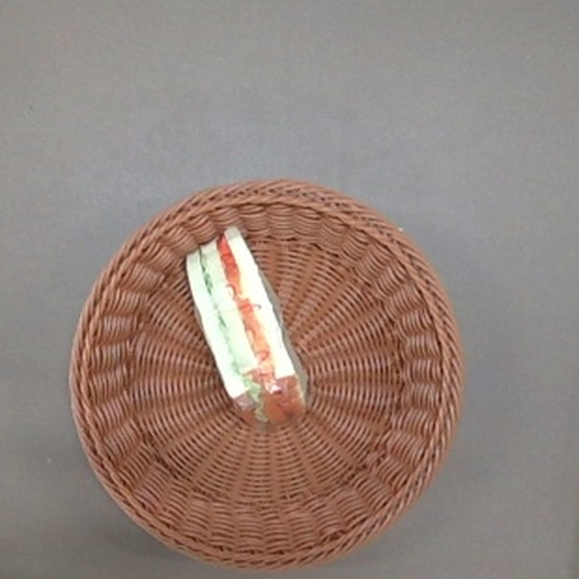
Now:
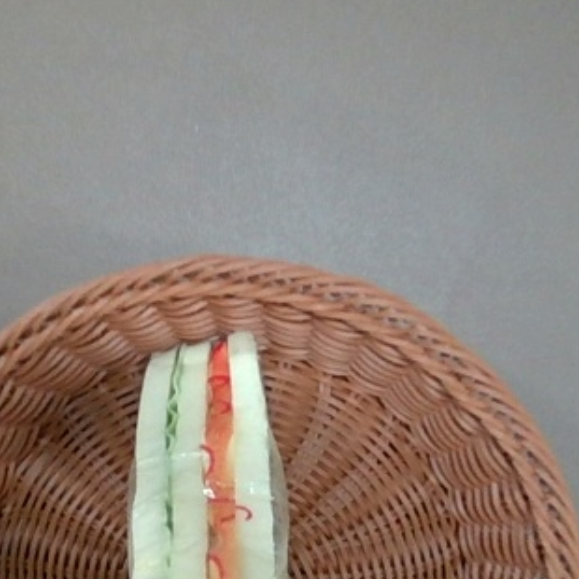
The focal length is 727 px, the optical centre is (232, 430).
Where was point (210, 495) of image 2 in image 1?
[238, 306]
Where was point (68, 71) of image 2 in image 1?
[94, 119]
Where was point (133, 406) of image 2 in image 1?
[184, 286]
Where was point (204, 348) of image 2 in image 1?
[213, 243]
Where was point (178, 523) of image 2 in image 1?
[226, 321]
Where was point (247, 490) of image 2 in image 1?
[255, 296]
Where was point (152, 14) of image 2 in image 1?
[130, 73]
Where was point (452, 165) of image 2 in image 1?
[318, 103]
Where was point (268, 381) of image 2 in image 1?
[252, 251]
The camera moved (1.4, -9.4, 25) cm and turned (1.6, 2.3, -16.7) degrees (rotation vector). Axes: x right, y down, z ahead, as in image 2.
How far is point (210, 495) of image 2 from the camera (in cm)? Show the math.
In image 1: (238, 306)
Lens distortion: small
Without the rotation = (238, 306) rotated by (-1.6, -2.3, 16.7) degrees = (242, 329)
Parallax in y = 329 − 495 = -166 px
Pixels from centre = 329 − 430 = -101 px
Depth = (focal length × move down − pixels from centre × move ahead) / parallax = (727 × (-9.4) − (-101) × 25) / (-166) = (-6833.8 − (-2525)) / (-166) = -4308.8 / (-166) = 26.0 cm
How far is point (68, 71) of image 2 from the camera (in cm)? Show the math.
In image 1: (94, 119)
Lens distortion: small
Without the rotation = (94, 119) rotated by (-1.6, -2.3, 16.7) degrees = (158, 110)
Parallax in x = 158 − 68 = 90 px
Pixels from centre = 158 − 232 = -74 px
Depth = (focal length × move right − pixels from centre × move ahead) / parallax = (727 × 1.4 − (-74) × 25) / 90 = (1017.8 − (-1850)) / 90 = 2867.8 / 90 = 31.9 cm
